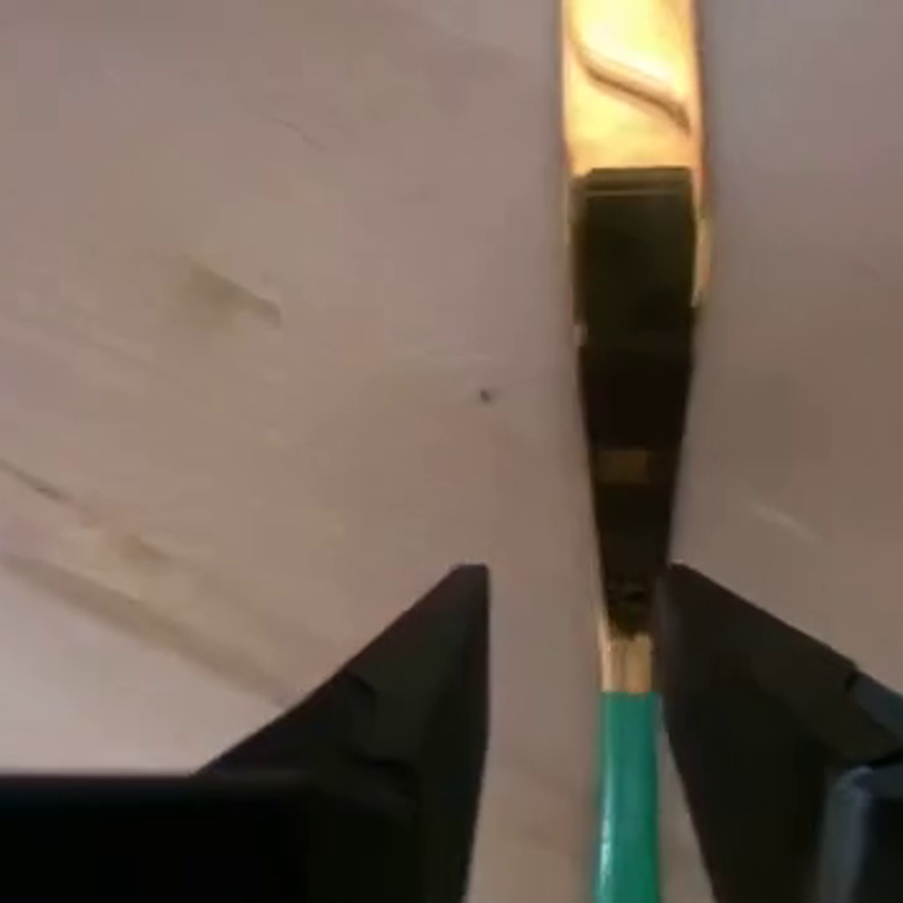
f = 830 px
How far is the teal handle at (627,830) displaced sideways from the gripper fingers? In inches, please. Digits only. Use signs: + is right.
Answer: 0.4
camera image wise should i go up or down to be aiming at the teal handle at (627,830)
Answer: down
